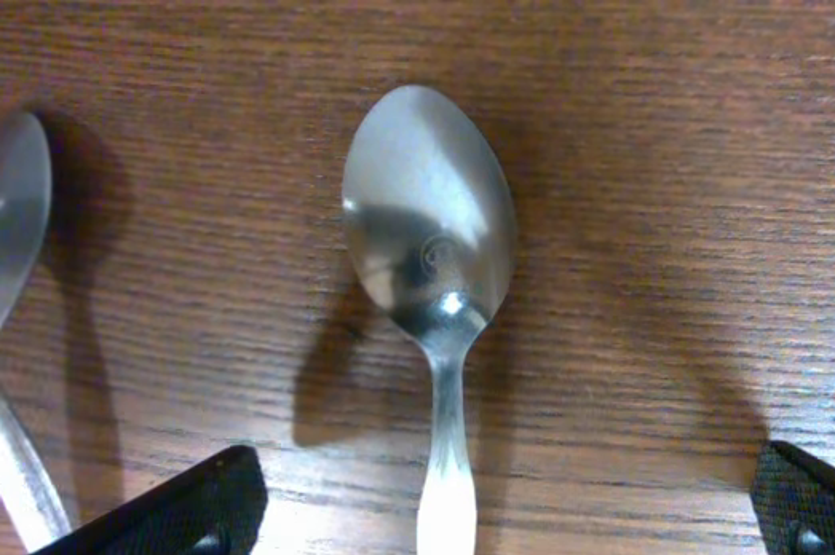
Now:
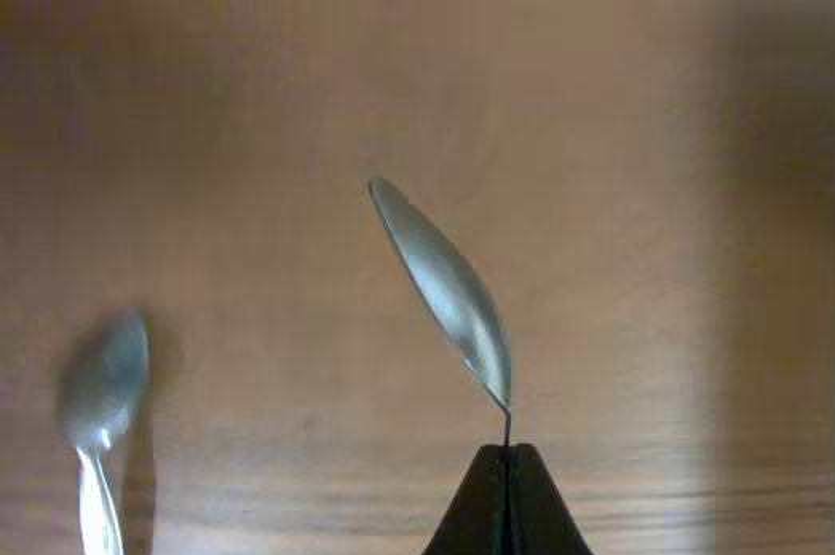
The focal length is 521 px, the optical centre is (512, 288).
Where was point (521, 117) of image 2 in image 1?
out of view
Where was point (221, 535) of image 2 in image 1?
hidden
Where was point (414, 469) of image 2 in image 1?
[546, 424]
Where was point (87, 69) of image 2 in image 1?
out of view
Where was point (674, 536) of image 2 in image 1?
out of view
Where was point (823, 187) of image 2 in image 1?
out of view
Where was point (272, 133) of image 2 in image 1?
out of view
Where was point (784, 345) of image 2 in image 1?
out of view
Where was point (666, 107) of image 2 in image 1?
out of view
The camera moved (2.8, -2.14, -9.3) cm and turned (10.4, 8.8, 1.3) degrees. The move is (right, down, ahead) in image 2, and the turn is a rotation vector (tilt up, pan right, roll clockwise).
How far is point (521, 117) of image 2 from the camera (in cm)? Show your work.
In image 1: out of view, so can't triangulate
Estimated depth ≈ 18.3 cm
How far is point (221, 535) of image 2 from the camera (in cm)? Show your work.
In image 1: hidden, so can't triangulate
Estimated depth ≈ 18.3 cm
